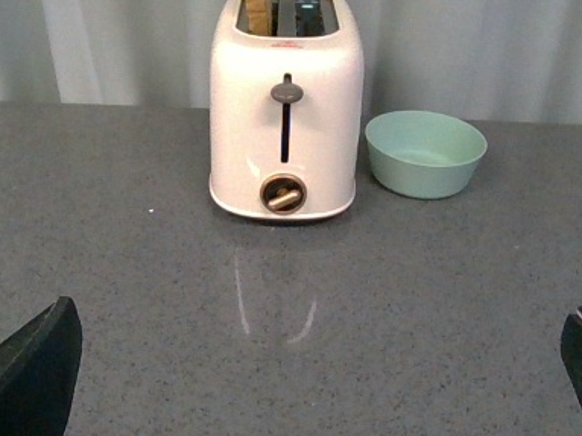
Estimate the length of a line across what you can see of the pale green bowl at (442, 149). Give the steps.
Physical span ≈ 11.5 cm
Opposite edges: (370, 154), (483, 154)
Span in the image = 483 − 370 = 113 px
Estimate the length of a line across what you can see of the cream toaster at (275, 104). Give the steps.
Physical span ≈ 12.2 cm
Opposite edges: (210, 104), (360, 104)
Span in the image = 360 − 210 = 150 px
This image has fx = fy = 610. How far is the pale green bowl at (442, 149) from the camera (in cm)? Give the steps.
Distance = focal length × physical span / span in the image = 610 × 11.5 / 113 = 62.1 cm
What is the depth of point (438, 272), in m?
0.499
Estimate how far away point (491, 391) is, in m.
0.394
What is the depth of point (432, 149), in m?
0.666
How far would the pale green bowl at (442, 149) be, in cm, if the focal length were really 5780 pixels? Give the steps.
Distance = focal length × physical span / span in the image = 5780 × 11.5 / 113 = 588.2 cm
